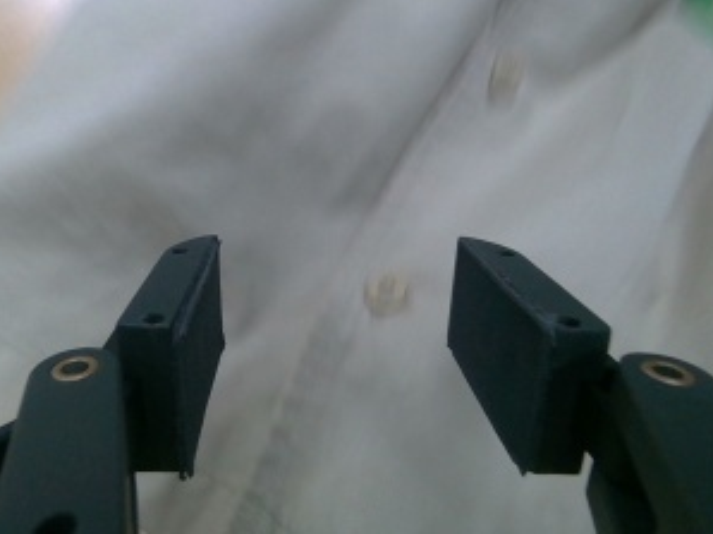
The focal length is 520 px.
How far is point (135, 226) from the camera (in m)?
0.158
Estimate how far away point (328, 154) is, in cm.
16.8
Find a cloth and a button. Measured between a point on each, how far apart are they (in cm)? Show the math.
Cloth: pixel (345, 111), depth ≈ 17.2 cm
Button: pixel (388, 290), depth ≈ 14.3 cm
Difference in the image plane ≈ 5.8 cm
Depth difference = 17.2 − 14.3 = 2.9 cm
Distance = √(difference in the image plane² + depth difference²) = √(5.8² + 2.9²) = 6.5 cm
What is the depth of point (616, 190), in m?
0.163
